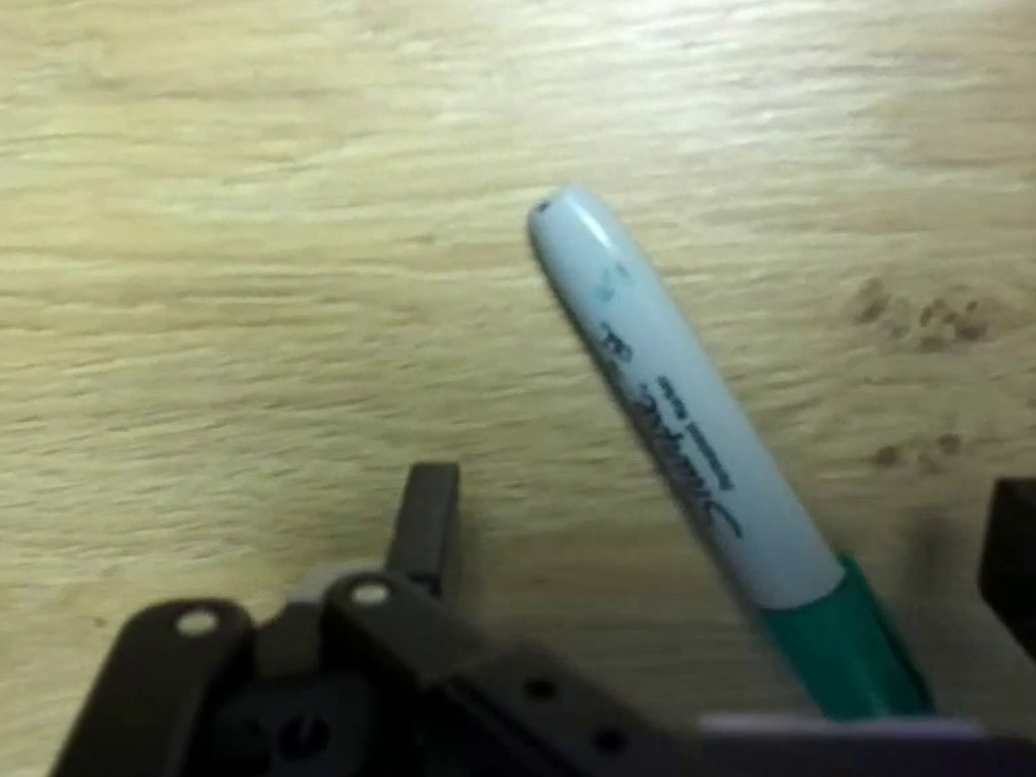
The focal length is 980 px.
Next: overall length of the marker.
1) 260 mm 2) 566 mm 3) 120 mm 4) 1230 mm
3)

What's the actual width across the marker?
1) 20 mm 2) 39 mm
1)

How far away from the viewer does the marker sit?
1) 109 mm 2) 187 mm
2)

